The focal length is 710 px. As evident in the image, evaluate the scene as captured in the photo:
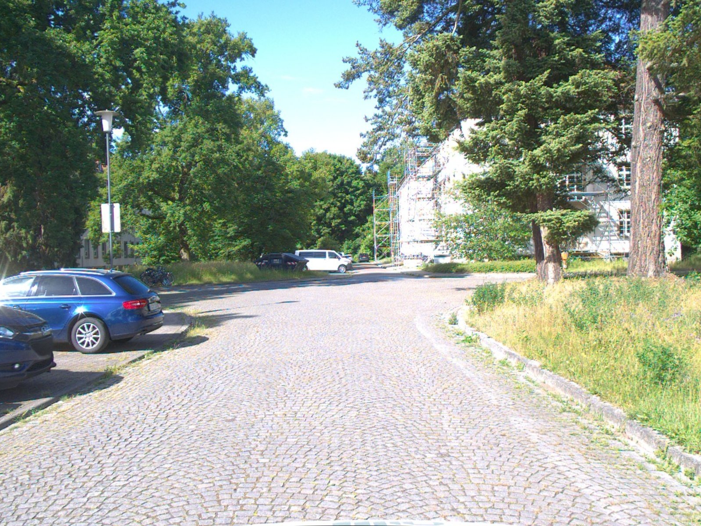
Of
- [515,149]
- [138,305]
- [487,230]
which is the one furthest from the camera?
[487,230]

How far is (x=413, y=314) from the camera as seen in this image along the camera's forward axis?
18440 millimetres

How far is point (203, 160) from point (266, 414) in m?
59.3

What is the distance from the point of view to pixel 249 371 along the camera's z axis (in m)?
10.00

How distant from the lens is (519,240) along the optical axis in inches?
2175

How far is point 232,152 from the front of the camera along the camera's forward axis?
62.4 meters

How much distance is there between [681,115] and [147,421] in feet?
61.8

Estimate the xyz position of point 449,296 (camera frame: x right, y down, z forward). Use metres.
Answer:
(3.51, 1.15, 25.00)

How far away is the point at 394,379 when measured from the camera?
898 cm

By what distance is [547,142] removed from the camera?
765 inches

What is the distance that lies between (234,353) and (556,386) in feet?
18.9

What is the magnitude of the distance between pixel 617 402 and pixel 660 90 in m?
13.4

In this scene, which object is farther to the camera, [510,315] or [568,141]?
[568,141]

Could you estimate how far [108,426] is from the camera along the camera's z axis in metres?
7.13

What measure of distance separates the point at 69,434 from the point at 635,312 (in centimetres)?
889

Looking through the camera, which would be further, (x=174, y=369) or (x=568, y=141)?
(x=568, y=141)

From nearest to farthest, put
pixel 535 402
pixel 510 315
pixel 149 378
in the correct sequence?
pixel 535 402 → pixel 149 378 → pixel 510 315

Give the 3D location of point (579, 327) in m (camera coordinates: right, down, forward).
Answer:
(3.47, 0.93, 10.71)

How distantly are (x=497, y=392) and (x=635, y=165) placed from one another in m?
13.8

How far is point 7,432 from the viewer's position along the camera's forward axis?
7.36 metres

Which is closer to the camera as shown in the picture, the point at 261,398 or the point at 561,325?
the point at 261,398

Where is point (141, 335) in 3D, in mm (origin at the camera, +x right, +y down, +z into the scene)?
(-3821, 1272, 12923)

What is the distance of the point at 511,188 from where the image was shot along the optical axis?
20.1 m
